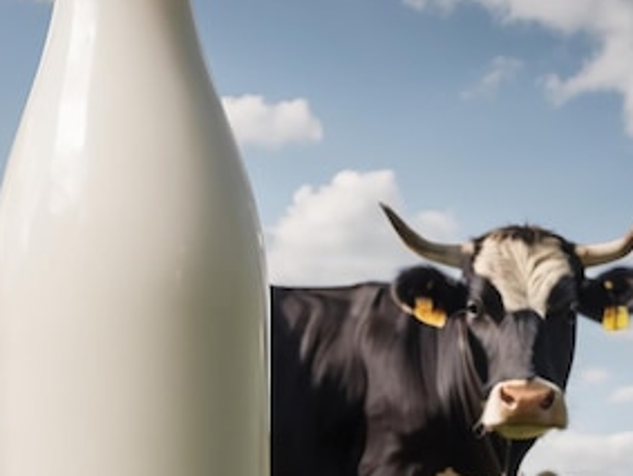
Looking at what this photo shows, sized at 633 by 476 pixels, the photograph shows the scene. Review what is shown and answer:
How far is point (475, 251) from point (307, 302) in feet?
2.95

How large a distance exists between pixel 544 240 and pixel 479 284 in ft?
1.25

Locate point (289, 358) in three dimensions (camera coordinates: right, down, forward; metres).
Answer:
(-0.12, 0.55, 5.92)

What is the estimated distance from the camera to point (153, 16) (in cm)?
164

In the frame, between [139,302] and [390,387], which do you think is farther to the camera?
[390,387]

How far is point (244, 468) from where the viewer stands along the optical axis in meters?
1.50

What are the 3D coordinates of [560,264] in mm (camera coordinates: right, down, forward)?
(1054, 115, 5525)

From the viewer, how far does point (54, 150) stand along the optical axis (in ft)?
5.18

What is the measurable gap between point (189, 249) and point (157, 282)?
55 millimetres

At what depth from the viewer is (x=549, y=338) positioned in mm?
5357

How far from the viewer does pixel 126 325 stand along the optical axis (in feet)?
4.82

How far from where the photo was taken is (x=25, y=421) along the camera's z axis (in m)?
1.51

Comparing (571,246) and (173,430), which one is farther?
(571,246)

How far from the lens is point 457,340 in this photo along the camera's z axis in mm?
5615

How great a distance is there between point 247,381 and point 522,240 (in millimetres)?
4246

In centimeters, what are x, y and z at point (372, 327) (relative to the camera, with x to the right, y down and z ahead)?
(26, 41, 595)

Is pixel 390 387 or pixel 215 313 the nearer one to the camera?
pixel 215 313

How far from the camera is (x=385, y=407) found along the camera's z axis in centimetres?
564

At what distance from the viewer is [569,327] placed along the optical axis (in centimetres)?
548

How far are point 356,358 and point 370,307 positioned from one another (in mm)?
308

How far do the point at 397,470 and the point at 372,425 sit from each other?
25 cm
